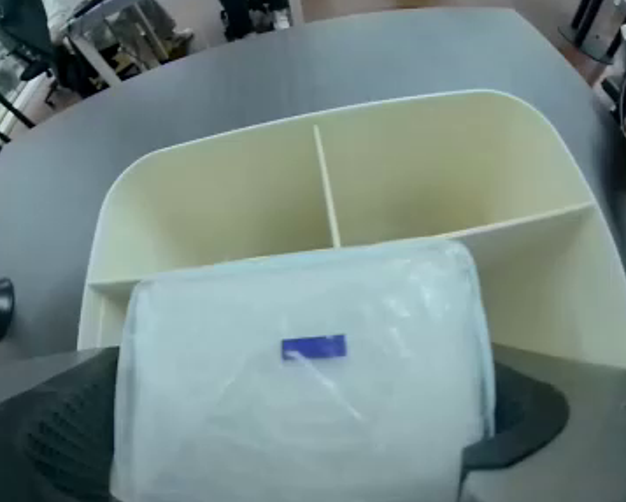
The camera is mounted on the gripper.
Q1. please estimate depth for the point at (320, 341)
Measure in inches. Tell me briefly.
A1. I'd say 2.8 in.

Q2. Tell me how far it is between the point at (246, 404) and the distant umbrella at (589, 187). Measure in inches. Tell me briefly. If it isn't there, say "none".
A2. none

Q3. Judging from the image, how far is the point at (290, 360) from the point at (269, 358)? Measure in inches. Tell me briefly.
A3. Approximately 0.2 in.

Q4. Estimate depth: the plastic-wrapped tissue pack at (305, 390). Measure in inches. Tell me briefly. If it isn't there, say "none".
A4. Depth: 2.6 in.

